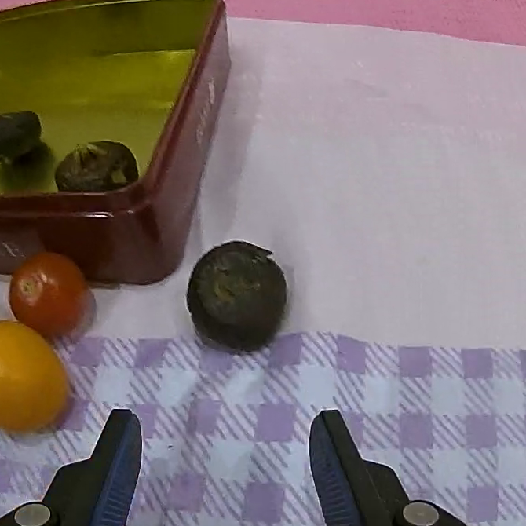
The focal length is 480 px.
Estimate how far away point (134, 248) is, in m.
0.175
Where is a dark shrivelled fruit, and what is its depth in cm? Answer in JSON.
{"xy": [237, 287], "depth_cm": 16.5}
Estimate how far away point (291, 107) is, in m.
0.245
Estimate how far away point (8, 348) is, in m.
0.150
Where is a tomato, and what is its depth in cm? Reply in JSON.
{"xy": [50, 298], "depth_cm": 16.5}
